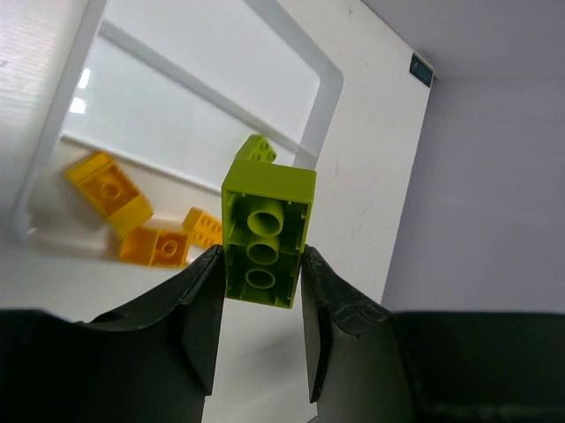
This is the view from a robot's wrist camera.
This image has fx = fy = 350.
Does the point at <297, 50> sit beyond the 30 cm mark from the camera?
Options: No | Yes
Yes

For this image, determine the depth of the point at <363, 277>.
Options: 66.3 cm | 116.1 cm | 37.8 cm
66.3 cm

For this photo, is the point at <275, 260> or the point at <42, 200> closer to the camera?
Options: the point at <42, 200> | the point at <275, 260>
the point at <275, 260>

Judging from the image, how far is the point at <188, 84> from the point at <363, 277>?
Options: 49.2 cm | 34.8 cm | 69.7 cm
49.2 cm

How far is the point at <240, 79> from me, looking through this camera?
Options: 12.3 cm | 7.3 cm | 34.7 cm | 20.7 cm
34.7 cm

Estimate the camera's range to the point at <183, 113>.
Options: 31.0 cm | 281.6 cm | 64.7 cm | 134.9 cm
31.0 cm

Let me know the depth of the point at <188, 84>.
Options: 66.4 cm | 30.6 cm
30.6 cm

